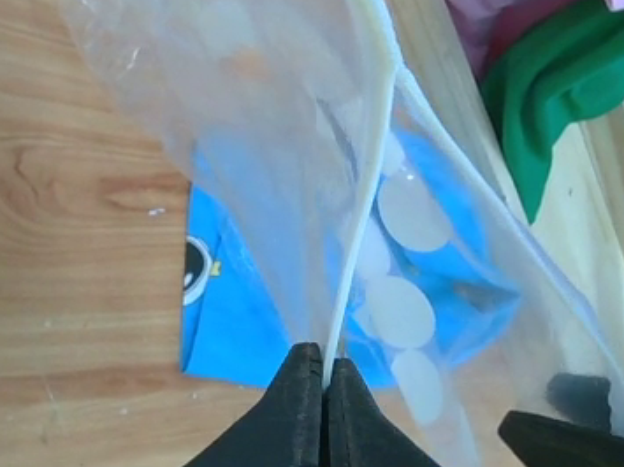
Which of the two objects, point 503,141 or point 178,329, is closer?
point 178,329

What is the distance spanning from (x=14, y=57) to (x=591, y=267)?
0.508 m

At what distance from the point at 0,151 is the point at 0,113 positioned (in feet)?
0.059

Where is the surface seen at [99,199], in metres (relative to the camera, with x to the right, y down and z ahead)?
(-0.105, -0.016, 0.342)

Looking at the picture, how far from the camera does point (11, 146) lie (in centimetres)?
32.0

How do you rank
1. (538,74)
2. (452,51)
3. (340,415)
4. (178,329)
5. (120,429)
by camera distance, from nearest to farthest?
(340,415) → (120,429) → (178,329) → (538,74) → (452,51)

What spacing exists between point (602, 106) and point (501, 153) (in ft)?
0.644

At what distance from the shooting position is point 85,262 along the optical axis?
0.333 m

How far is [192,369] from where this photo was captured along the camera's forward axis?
35.5 centimetres

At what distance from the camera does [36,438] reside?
0.304m

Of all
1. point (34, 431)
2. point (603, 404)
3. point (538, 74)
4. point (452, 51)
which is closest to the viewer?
point (603, 404)

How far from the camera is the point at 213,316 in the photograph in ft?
1.200

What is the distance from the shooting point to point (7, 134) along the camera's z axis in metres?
0.320

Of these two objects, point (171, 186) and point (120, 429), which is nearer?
point (120, 429)

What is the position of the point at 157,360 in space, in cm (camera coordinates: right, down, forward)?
(-7.9, 6.5, 34.8)

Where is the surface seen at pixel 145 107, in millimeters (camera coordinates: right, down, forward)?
(-87, -65, 366)

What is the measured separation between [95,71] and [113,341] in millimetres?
135

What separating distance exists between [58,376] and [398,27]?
12.29 inches

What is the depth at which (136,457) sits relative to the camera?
1.088 ft

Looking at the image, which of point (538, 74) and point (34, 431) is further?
point (538, 74)

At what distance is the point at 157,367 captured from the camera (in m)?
0.347

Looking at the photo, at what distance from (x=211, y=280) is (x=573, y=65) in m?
0.231

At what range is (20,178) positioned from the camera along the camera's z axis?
32.0 centimetres
